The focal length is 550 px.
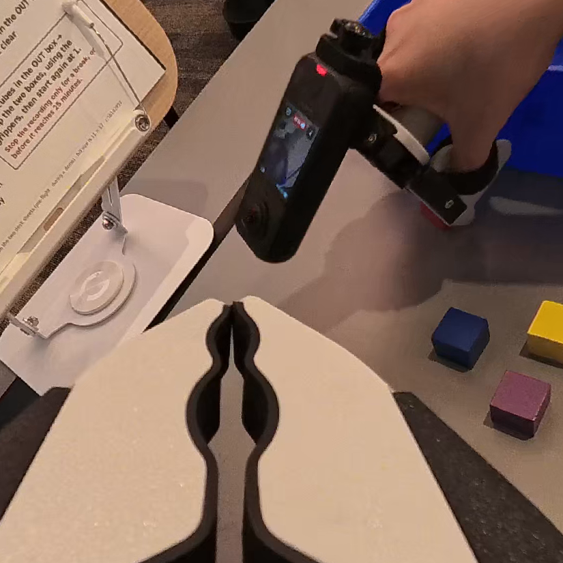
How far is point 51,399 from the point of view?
89mm

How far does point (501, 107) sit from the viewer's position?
0.305 m

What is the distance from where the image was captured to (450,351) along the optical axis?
35.6cm

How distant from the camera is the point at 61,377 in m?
0.486

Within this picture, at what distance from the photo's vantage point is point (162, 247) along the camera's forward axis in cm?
53.9

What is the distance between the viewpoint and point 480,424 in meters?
0.339

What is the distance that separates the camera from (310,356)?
10.5cm

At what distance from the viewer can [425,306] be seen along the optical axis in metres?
0.401

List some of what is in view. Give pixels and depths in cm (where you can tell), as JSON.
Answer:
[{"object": "yellow cube", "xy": [558, 331], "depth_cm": 33.2}, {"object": "blue cube", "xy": [460, 338], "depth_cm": 35.1}, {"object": "white stand", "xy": [108, 284], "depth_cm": 52.4}, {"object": "red cube", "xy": [437, 219]}, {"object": "purple cube", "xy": [519, 402], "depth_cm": 31.6}]

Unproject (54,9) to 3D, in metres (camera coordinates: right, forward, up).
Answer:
(-0.159, 0.392, 0.184)
